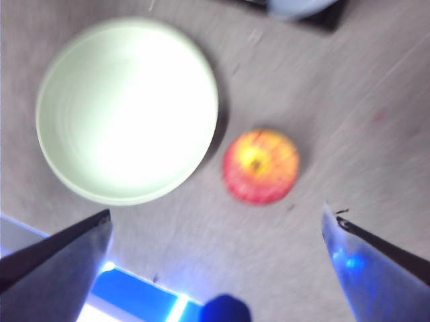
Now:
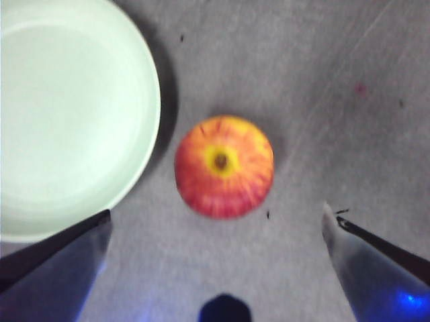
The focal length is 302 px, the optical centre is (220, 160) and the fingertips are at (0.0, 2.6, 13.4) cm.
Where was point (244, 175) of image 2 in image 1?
[271, 175]
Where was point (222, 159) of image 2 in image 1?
[257, 162]
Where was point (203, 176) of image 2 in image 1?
[241, 173]
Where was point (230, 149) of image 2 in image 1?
[263, 156]
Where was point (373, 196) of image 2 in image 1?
[382, 203]
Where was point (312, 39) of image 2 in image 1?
[341, 75]
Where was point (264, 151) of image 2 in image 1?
[289, 160]
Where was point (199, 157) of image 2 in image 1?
[240, 159]
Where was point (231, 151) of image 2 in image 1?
[264, 158]
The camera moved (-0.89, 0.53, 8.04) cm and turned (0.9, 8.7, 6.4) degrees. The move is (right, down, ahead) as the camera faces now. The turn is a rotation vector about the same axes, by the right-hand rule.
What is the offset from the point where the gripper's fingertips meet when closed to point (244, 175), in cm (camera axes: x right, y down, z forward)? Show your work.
In image 1: (271, 175)
Lens distortion: small, but there's too little parallax to triangulate reliably
Estimated depth ≈ 19.2 cm
Right of the camera = (x − centre x) × depth / focal length = (244 − 220) × 19.2 / 302 = 1.5 cm
Down from the camera = (y − centre y) × depth / focal length = (175 − 160) × 19.2 / 302 = 1.0 cm
Offset = (right, down, depth) − fingertips = (1.5, 1.0, 19.2) − (0.0, 2.6, 13.4) = (1.5, -1.6, 5.8) cm
Would closing now pinch that exact spot? no
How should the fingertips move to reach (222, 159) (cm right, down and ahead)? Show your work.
In image 1: (257, 162)
Lens distortion: small, but there's too little parallax to triangulate reliably
Estimated depth ≈ 19.6 cm
Right of the camera = (x − centre x) × depth / focal length = (222 − 220) × 19.6 / 302 = 0.1 cm
Down from the camera = (y − centre y) × depth / focal length = (159 − 160) × 19.6 / 302 = -0.1 cm
Offset = (right, down, depth) − fingertips = (0.1, -0.1, 19.6) − (0.0, 2.6, 13.4) = (0.1, -2.7, 6.2) cm
Would closing now pinch that exact spot? no
